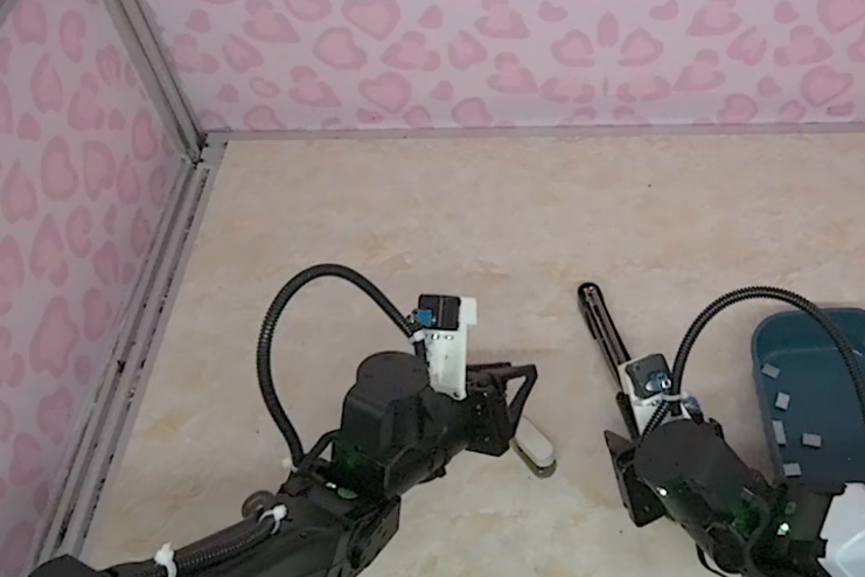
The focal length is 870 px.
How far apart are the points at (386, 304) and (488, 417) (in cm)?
13.2
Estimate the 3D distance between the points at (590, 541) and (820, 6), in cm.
70.7
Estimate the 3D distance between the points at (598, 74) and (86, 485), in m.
0.783
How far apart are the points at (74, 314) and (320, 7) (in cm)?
46.7
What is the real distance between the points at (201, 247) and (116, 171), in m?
0.139
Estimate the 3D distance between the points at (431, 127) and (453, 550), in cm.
60.9
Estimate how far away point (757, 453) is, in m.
0.932
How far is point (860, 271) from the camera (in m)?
1.086
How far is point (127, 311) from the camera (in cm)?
110.9
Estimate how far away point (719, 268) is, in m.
1.089
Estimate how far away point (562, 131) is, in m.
1.250
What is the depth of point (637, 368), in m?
0.742
